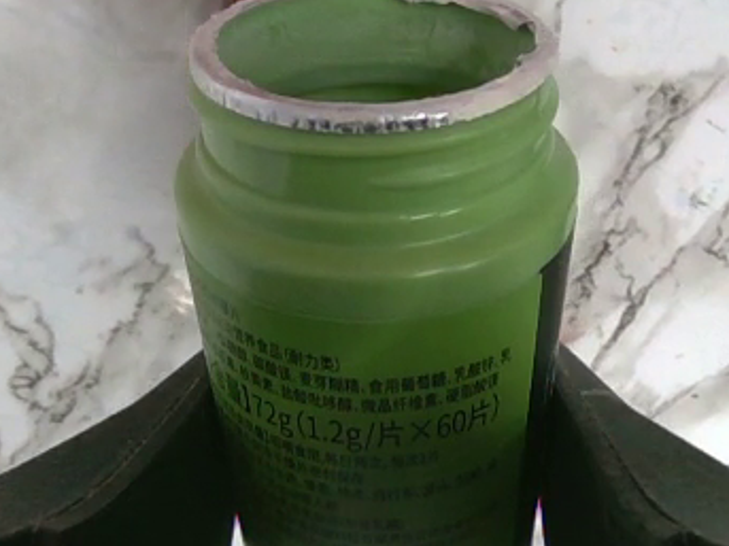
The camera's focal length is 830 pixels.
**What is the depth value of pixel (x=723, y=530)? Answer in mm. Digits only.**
66

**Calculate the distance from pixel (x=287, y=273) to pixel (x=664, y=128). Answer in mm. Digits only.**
135

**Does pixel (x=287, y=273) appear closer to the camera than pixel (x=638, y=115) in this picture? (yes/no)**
yes

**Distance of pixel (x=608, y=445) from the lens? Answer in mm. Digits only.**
94

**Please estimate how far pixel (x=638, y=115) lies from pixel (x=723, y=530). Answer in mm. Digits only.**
139

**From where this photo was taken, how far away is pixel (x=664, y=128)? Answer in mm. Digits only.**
192

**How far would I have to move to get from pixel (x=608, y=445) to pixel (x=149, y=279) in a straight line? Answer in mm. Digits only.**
116

